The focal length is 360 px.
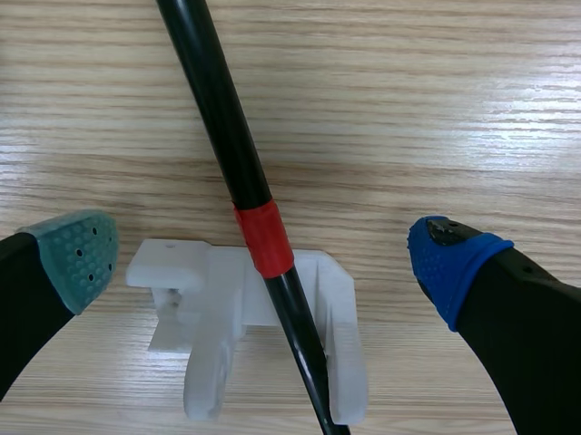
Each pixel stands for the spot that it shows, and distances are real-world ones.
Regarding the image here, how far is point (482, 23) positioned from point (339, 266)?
0.325 feet

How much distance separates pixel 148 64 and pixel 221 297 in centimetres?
8.7

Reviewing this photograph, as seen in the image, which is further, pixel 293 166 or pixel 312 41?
pixel 293 166

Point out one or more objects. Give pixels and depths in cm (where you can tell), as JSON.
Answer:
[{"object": "white stand", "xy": [204, 313], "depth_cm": 13.4}, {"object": "red band", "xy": [264, 237]}, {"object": "black charging rod", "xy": [220, 127], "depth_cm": 10.1}]

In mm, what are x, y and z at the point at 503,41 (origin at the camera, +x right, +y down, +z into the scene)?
(67, -56, 113)

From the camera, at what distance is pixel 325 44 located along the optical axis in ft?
0.374

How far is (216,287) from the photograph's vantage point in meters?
0.138

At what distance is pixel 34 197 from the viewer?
5.69 inches

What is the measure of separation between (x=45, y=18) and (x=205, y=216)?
84 mm

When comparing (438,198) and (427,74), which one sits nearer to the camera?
(427,74)

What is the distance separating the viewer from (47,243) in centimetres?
8.5

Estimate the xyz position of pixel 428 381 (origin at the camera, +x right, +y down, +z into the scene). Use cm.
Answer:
(7.8, 9.8, 20.8)

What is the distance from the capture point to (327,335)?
13.3cm

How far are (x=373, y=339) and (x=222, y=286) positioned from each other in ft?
0.309

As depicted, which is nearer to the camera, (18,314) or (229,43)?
(18,314)

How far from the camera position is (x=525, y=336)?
70 mm

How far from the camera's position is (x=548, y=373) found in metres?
0.064

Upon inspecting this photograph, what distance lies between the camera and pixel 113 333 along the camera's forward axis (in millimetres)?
188
